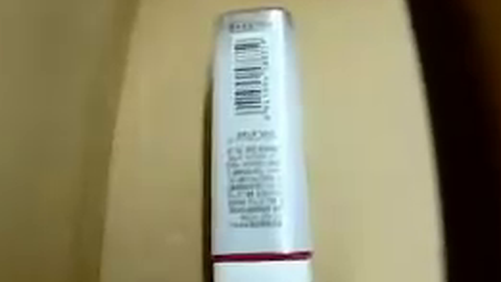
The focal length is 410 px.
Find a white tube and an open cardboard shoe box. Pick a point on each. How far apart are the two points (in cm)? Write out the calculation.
White tube: pixel (258, 146), depth ≈ 11.6 cm
Open cardboard shoe box: pixel (31, 175), depth ≈ 10.1 cm
Offset across the image ≈ 6.5 cm
Depth offset = 11.6 - 10.1 = 1.5 cm
Distance = √(offset across the image² + depth offset²) = √(6.5² + 1.5²) = 6.7 cm
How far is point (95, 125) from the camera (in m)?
0.138
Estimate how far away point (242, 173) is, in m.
0.113
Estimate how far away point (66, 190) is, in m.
0.118
